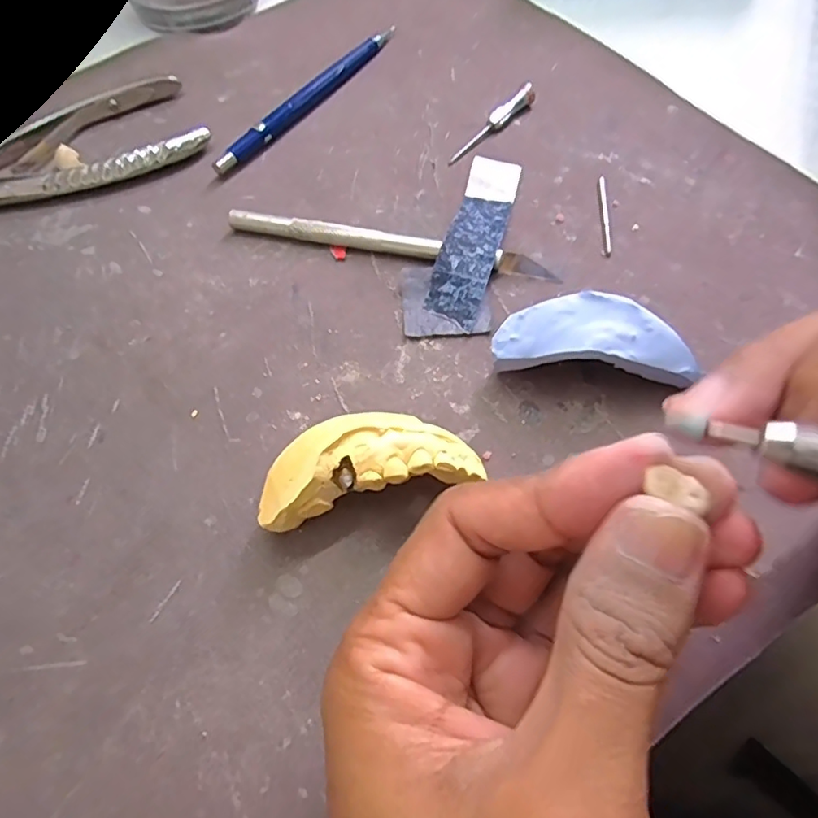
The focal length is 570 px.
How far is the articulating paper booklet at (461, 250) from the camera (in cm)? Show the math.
Opposite edges: (476, 156), (440, 336)
Physical size across the view ≈ 7.5 cm
Size in pixels = √((476 − 440)² + (336 − 156)²) = 184 px
Depth = focal length × physical size / size in pixels = 570 × 7.5 / 184 = 23.2 cm
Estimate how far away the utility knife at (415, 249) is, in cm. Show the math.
Opposite edges: (229, 218), (545, 268)
Physical size across the view ≈ 13.0 cm
Size in pixels = √((545 − 229)² + (268 − 218)²) = 320 px
Depth = focal length × physical size / size in pixels = 570 × 13.0 / 320 = 23.2 cm
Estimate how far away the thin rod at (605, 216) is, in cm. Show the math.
Opposite edges: (600, 176), (608, 257)
Physical size across the view ≈ 3.4 cm
Size in pixels = √((608 − 600)² + (257 − 176)²) = 81 px
Depth = focal length × physical size / size in pixels = 570 × 3.4 / 81 = 23.9 cm
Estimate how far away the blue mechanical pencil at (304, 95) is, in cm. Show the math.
Opposite edges: (215, 172), (394, 29)
Physical size across the view ≈ 11.4 cm
Size in pixels = √((394 − 215)² + (172 − 29)²) = 229 px
Depth = focal length × physical size / size in pixels = 570 × 11.4 / 229 = 28.4 cm
